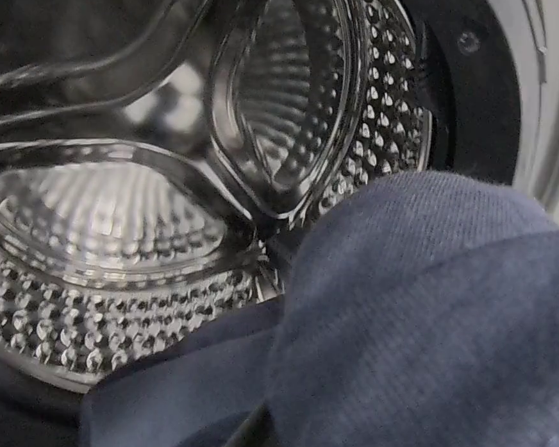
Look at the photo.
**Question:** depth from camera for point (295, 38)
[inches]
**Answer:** 14.5 inches from the camera.

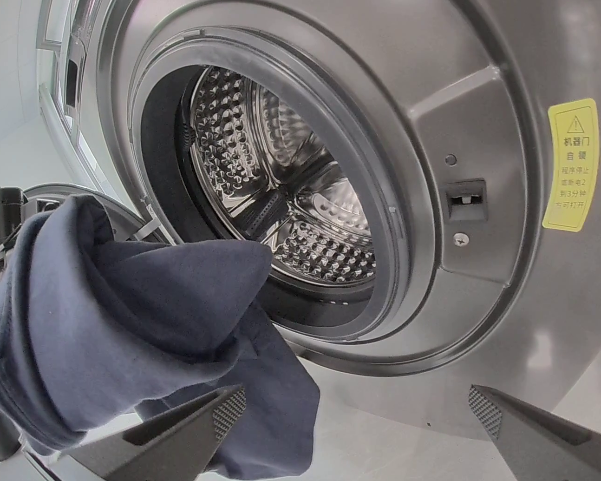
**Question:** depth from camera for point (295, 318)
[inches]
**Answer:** 12.2 inches from the camera.

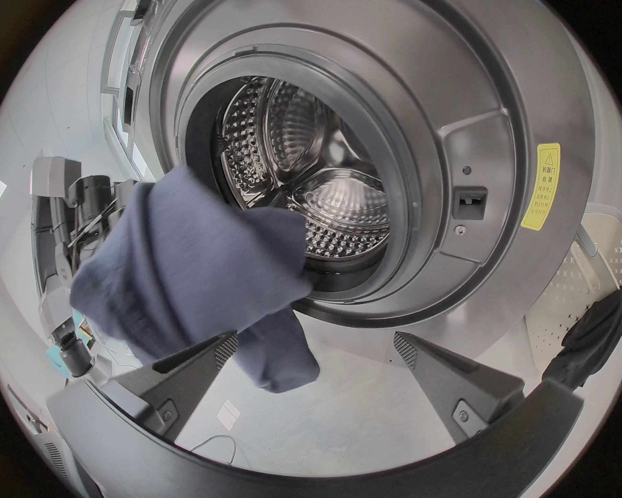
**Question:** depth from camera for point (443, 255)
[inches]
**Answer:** 4.4 inches from the camera.

